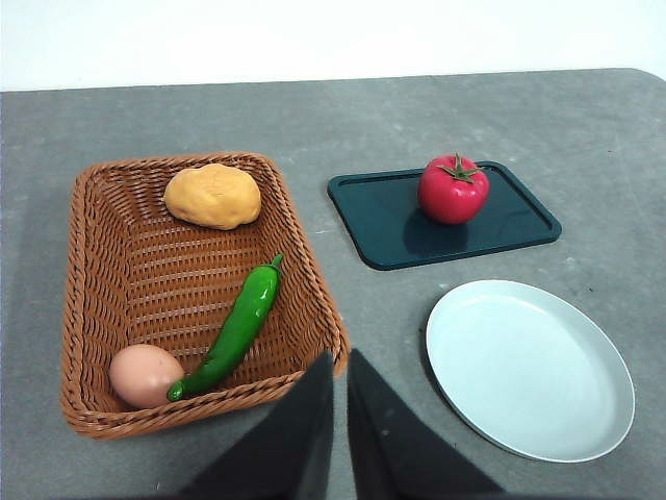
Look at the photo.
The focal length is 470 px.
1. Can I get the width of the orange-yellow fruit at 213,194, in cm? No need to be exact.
6 centimeters.
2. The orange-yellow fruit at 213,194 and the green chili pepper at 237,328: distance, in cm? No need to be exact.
15 centimeters.
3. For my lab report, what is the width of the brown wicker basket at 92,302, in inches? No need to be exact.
8 inches.
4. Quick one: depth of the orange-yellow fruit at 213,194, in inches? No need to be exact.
18 inches.
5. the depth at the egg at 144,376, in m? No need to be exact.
0.34 meters.
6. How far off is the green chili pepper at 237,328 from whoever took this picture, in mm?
385 millimeters.
